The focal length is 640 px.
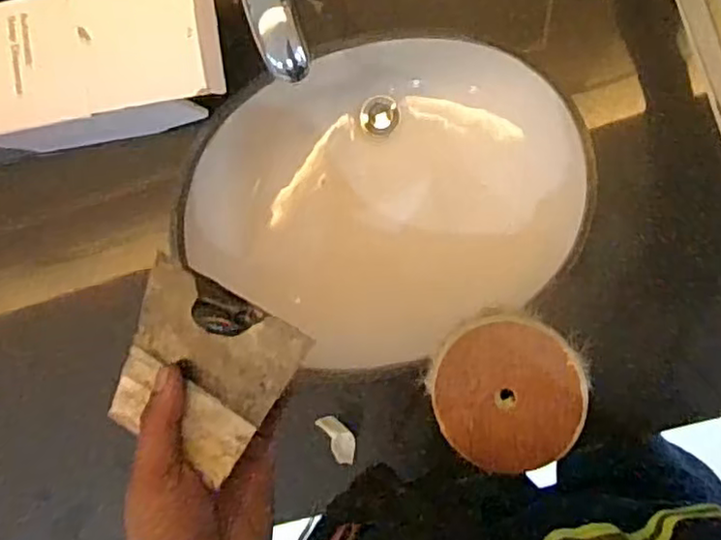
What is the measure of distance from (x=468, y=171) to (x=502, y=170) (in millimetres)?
45

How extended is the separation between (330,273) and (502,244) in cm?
22.8

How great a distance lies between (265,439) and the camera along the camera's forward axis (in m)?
0.414

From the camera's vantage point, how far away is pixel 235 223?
805 millimetres

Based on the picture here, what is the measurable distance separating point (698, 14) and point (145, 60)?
515 mm

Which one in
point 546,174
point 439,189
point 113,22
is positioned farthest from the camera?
point 439,189

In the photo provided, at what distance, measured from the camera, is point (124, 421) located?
0.407 m

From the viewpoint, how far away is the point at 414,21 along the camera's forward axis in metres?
0.629

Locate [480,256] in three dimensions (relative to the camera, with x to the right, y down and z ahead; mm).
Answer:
(155, -19, 808)

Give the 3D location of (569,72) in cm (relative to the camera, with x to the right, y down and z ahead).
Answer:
(20.6, -19.4, 59.1)

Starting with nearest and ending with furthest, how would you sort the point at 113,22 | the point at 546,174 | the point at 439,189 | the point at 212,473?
the point at 212,473
the point at 113,22
the point at 546,174
the point at 439,189

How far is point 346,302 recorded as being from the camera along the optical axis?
0.863 meters

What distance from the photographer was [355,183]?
0.838m

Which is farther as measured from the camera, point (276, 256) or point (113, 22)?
point (276, 256)

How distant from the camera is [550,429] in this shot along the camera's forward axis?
1.857 ft

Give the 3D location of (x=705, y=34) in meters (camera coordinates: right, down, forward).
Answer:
(0.327, -0.222, 0.550)

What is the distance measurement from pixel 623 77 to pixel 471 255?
0.313 metres

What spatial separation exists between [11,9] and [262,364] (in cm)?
45.6

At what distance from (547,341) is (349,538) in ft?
0.761

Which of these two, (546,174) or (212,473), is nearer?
(212,473)

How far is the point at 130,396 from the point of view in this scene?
405 mm

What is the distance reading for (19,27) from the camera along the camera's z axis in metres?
0.597

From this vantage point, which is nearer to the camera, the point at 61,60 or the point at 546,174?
the point at 61,60
